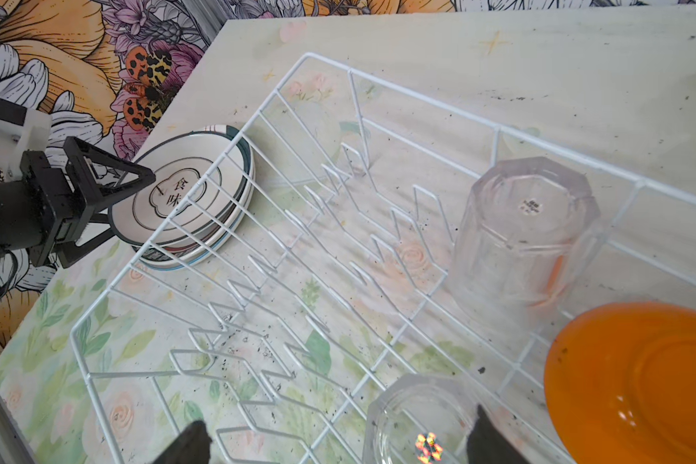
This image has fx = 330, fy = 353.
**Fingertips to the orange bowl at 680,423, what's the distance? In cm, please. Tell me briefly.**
The gap is 18.4 centimeters.

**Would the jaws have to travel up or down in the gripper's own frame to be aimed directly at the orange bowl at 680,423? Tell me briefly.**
Go down.

